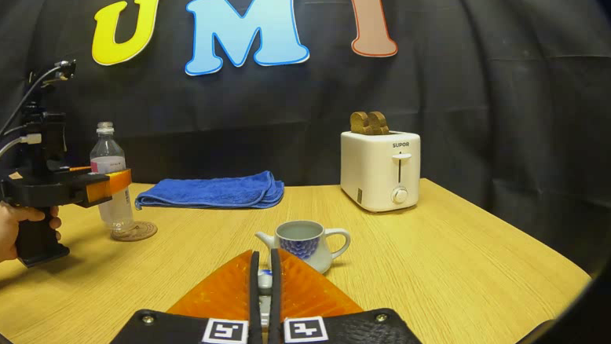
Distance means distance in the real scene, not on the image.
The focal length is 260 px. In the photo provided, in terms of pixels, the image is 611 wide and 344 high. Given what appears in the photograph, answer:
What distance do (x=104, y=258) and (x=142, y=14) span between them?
0.809 m

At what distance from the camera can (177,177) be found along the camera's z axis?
2.213 feet

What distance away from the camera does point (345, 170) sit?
0.608 meters

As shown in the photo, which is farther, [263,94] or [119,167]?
[263,94]

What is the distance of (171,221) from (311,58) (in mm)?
572

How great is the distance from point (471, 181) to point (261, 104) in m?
0.655

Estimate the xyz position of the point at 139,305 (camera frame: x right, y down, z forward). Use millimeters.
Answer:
(-173, 181, 198)

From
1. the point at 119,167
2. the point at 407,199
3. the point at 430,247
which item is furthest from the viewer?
the point at 407,199

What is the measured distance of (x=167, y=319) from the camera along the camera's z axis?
6.4 cm

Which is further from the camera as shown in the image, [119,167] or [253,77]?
[253,77]

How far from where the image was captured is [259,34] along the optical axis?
588mm

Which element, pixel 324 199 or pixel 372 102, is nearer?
pixel 324 199

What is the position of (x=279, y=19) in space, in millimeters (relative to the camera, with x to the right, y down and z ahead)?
(-57, -484, 580)

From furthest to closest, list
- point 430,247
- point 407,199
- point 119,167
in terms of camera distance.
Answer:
point 407,199 → point 430,247 → point 119,167

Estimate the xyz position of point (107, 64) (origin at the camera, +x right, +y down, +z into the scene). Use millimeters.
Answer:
(-620, -380, 539)

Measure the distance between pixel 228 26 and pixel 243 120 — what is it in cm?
32.2

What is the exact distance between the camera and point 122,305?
0.187m

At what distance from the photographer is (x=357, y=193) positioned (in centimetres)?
51.7

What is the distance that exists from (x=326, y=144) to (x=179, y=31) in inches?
22.77

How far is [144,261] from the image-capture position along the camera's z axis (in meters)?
0.289

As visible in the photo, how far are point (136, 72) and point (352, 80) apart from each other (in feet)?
2.129

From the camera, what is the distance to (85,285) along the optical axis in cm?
19.6

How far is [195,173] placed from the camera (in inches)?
26.45
